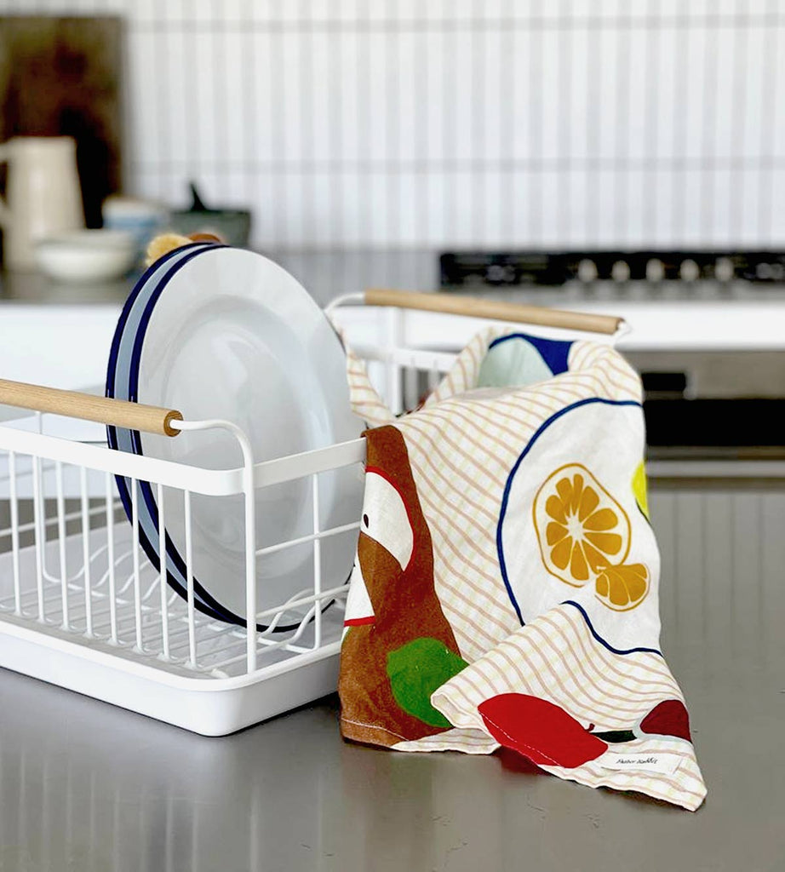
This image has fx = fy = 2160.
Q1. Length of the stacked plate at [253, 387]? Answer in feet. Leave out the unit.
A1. 0.9

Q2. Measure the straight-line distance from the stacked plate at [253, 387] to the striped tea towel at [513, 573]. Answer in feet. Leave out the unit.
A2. 0.8

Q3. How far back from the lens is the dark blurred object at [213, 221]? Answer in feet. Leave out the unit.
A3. 10.2

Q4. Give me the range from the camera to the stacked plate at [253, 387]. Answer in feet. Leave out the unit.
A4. 5.0

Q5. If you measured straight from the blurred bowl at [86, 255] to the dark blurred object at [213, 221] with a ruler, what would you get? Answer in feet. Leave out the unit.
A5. 0.7

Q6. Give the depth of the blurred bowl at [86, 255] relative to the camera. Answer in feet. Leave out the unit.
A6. 9.8

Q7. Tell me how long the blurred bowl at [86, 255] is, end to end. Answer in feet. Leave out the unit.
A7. 0.5

